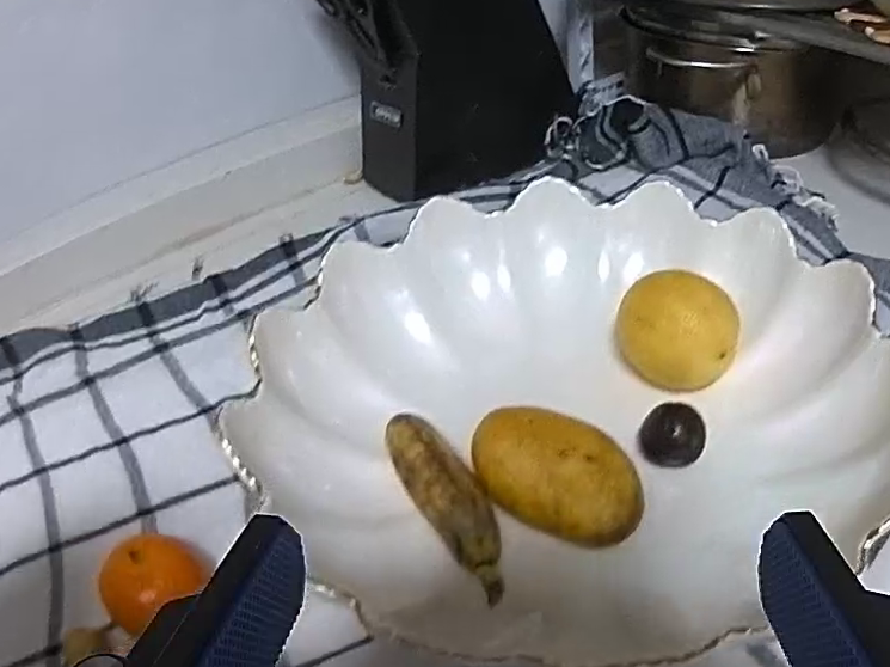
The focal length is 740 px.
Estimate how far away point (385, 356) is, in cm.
36.9
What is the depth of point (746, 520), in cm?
29.1
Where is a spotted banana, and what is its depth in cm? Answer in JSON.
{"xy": [446, 501], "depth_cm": 27.7}
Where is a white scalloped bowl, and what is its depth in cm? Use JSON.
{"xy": [509, 280], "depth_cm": 40.1}
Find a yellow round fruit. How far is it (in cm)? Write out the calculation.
Location: (676, 330)
Edges: (618, 311), (737, 351)
Apparent span = √((737 - 618)² + (351 - 311)²) = 126 px
True span ≈ 5.9 cm
Distance = focal length · true span / apparent span = 740 · 5.9 / 126 = 34.7 cm
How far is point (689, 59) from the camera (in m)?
0.542
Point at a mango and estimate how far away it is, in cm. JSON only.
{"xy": [557, 473], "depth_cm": 27.8}
